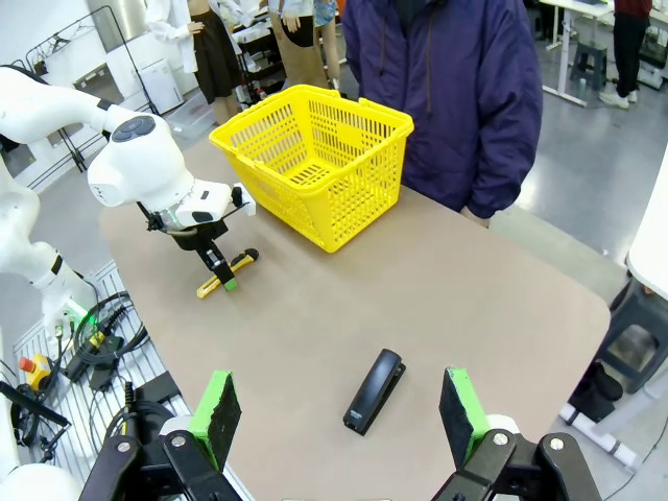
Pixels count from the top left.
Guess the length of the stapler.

I make the stapler about 5 inches.

